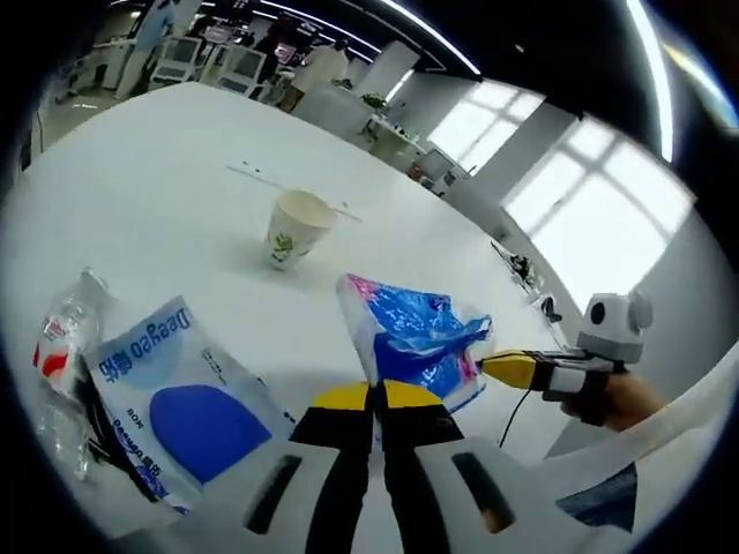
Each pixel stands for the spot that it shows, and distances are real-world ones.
> The point at (252, 96) from the point at (353, 358), distance?
Roughly 2645 millimetres.
> Locate the paper cup and estimate the distance from the camera (millimetres). Answer "not visible" if you can't see it.
(295, 229), 235 millimetres
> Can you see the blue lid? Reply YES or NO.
NO
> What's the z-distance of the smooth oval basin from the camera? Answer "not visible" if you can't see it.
not visible
> How far from the camera would you say the point at (231, 237) is?
Approximately 260 millimetres.
